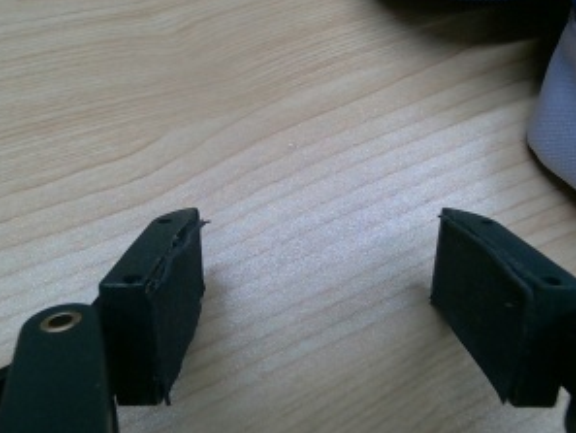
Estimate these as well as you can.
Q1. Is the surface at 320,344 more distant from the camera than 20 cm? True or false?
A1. False.

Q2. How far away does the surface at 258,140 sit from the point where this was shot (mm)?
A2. 132 mm.

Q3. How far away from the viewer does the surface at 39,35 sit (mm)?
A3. 156 mm.

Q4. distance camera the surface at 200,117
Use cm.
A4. 13.7 cm.

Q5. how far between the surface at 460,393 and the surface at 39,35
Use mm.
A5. 182 mm.

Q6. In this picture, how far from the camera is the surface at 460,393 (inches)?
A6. 3.8 in.

